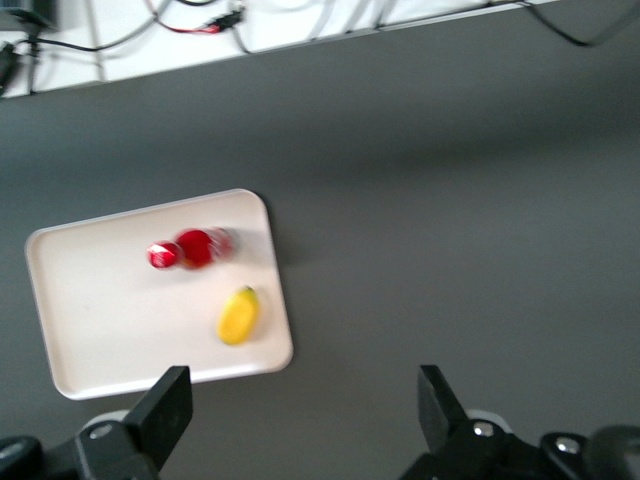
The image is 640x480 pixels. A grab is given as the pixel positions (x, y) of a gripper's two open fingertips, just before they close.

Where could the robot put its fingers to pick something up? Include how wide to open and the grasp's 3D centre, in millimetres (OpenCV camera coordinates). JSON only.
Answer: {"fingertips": [[164, 232], [189, 272]], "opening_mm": 58, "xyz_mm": [-182, 14, 476]}

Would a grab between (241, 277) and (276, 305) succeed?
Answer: No

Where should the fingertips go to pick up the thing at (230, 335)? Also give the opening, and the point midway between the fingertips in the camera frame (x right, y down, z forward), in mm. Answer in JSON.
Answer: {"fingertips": [[222, 302], [262, 328]], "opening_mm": 69, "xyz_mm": [-119, 109, 560]}

